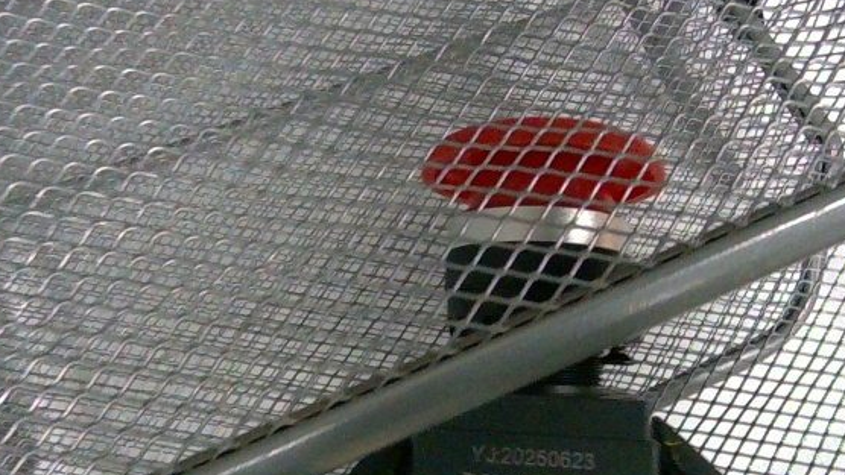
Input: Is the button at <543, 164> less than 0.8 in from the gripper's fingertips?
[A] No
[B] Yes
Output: A
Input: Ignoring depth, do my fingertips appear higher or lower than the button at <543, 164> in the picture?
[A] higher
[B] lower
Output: B
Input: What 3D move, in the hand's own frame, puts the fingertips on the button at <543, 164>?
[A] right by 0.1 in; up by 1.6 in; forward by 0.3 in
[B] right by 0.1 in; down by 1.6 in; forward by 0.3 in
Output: A
